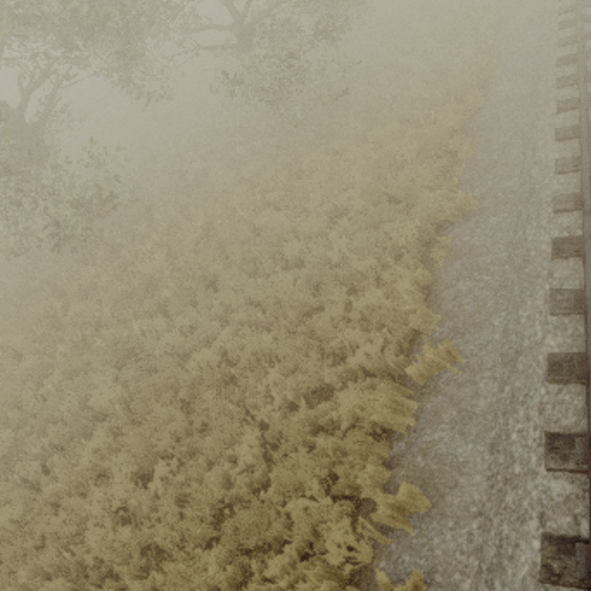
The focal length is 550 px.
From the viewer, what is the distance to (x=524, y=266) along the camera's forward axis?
295 inches

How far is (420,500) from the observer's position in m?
5.73

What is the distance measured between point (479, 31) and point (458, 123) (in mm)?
4865

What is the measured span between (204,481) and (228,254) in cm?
558

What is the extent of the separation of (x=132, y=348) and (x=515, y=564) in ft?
26.2

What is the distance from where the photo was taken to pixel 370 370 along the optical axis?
26.4 feet

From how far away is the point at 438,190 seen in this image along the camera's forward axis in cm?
979

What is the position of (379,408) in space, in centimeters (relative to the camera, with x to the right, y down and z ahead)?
(105, 138, 685)

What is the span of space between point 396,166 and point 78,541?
8.92 meters

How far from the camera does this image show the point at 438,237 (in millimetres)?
9087

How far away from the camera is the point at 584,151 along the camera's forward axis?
328 inches

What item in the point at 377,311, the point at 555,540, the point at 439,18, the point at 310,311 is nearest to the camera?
the point at 555,540

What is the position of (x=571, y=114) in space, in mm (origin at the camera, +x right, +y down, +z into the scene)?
(5061, -3320, 9669)

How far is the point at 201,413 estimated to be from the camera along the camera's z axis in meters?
8.41

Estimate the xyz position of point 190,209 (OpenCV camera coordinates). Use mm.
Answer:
(-2687, -2273, 14541)

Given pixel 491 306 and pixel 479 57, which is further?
pixel 479 57

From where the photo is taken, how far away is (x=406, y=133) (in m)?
13.3

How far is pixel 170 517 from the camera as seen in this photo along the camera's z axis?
710cm

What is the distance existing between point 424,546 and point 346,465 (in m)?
1.61

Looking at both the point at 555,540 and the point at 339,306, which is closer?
the point at 555,540

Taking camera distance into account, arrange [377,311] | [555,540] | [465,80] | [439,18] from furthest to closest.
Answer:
1. [439,18]
2. [465,80]
3. [377,311]
4. [555,540]

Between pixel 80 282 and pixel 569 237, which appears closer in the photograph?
pixel 569 237

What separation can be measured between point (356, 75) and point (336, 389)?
11.5 meters
